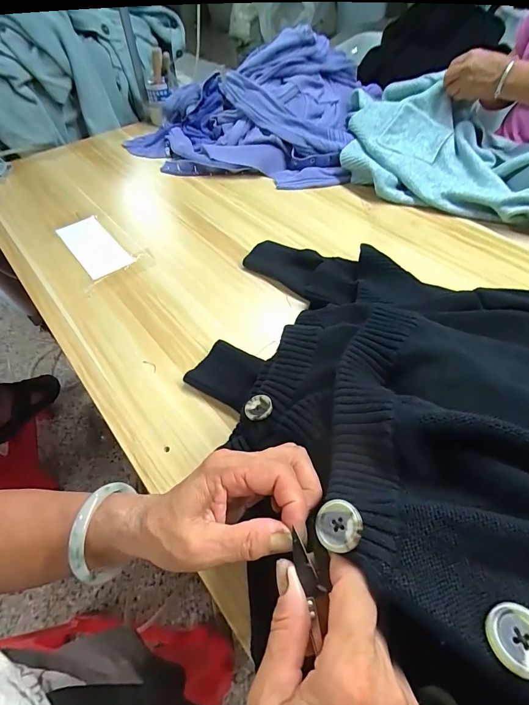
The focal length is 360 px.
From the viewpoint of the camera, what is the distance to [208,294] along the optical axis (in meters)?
0.577

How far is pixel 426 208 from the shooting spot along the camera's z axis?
69.6cm

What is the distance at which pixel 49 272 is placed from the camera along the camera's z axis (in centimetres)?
62.0

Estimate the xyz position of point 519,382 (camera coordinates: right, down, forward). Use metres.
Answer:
(0.195, 0.023, 0.273)

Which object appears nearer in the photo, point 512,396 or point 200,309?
point 512,396

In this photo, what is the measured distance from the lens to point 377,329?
32.2 centimetres

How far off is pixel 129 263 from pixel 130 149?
0.493 m

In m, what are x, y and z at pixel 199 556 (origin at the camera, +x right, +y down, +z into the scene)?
(-0.037, 0.117, 0.205)

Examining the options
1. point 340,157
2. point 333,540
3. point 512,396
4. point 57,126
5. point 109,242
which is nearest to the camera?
point 333,540

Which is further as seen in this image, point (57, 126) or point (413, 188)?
point (57, 126)

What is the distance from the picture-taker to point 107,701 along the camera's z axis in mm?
329

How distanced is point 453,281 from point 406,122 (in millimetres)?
430

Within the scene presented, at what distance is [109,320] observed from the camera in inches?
21.08

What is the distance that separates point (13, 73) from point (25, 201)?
30.0 centimetres

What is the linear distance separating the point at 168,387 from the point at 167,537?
0.877ft

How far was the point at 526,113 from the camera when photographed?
2.783 feet

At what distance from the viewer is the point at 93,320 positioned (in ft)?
1.769

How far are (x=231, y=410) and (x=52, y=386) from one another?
912 millimetres

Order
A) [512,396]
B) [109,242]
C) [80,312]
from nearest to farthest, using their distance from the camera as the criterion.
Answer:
[512,396] < [80,312] < [109,242]

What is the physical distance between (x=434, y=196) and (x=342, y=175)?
0.201 m

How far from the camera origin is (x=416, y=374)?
11.45 inches

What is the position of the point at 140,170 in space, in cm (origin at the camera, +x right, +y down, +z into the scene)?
(-29.1, -42.8, 84.0)

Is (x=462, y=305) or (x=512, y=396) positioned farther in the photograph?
(x=462, y=305)
